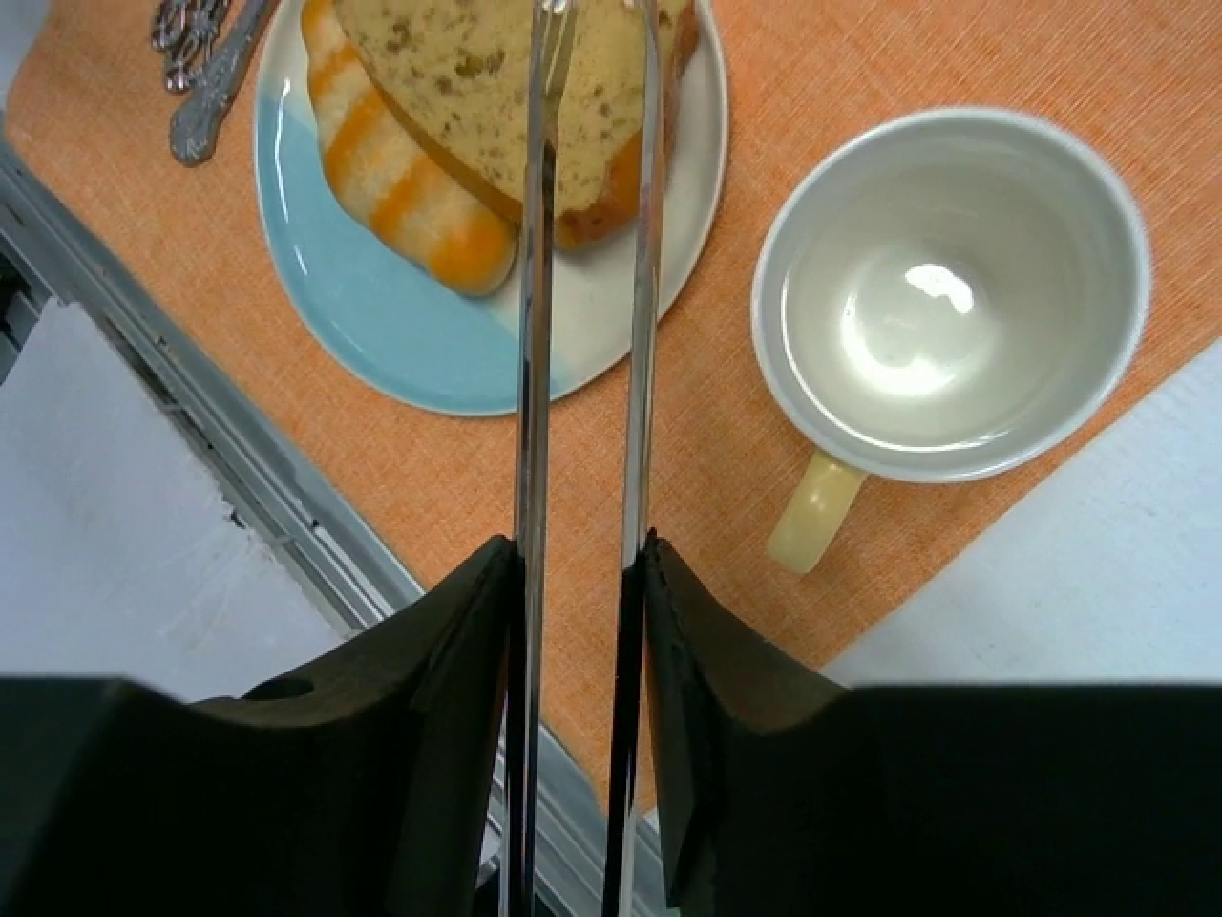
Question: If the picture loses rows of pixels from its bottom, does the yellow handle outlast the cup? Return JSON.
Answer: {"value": "no"}

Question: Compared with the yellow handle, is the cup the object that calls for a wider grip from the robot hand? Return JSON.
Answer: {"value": "yes"}

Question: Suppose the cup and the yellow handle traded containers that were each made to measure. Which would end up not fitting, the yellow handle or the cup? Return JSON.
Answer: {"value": "the cup"}

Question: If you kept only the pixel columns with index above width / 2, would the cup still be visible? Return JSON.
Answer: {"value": "yes"}

